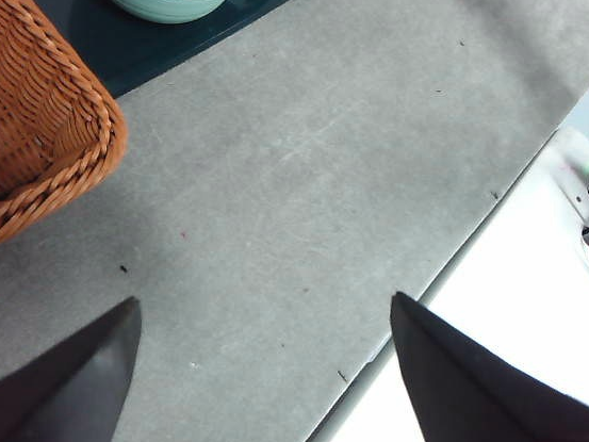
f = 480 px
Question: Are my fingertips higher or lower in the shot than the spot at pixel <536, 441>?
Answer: The fingertips are higher in the shot.

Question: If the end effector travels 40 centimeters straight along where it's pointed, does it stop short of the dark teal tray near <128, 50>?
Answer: no

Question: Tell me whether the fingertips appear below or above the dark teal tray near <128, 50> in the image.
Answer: The fingertips appear below the dark teal tray near <128, 50> in the image.

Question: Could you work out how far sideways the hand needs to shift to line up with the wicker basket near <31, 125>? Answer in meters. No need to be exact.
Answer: 0.14 meters to the left, roughly.

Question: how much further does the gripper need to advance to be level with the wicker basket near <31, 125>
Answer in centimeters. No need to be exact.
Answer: Approx. 18 centimeters.

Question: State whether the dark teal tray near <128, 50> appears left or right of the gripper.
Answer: That's left.

